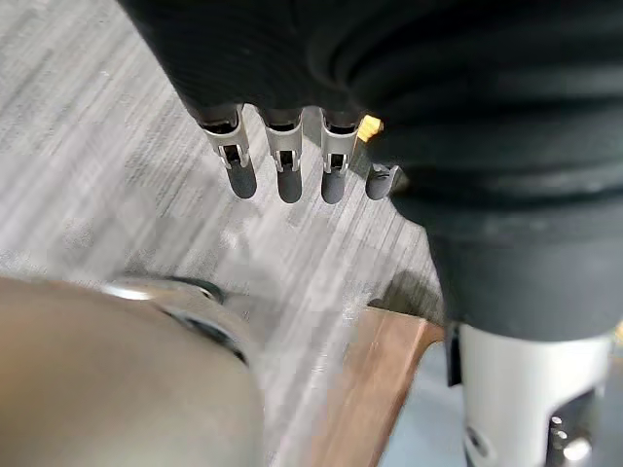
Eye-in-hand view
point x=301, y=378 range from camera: 59 centimetres
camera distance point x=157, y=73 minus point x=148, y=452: 39 centimetres
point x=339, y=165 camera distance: 17 centimetres
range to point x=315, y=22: 5 centimetres
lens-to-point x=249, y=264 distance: 56 centimetres
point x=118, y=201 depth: 49 centimetres
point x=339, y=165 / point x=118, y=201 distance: 47 centimetres
